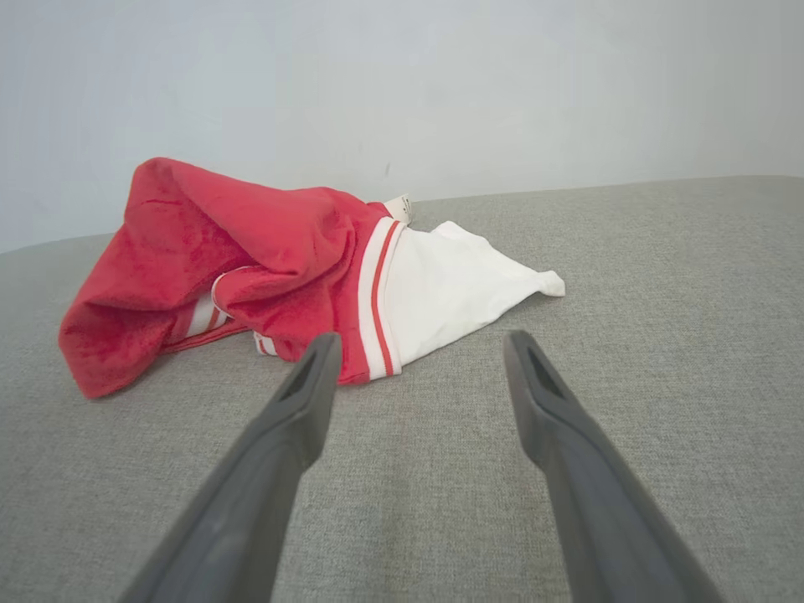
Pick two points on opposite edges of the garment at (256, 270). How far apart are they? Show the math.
Real size ≈ 25.5 cm
Edge pixels: (87, 279), (510, 259)
Size in the image = √((510 − 87)² + (279 − 259)²) = 423 px
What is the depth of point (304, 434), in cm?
8.5
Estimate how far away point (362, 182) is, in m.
0.602
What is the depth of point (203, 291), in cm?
24.5
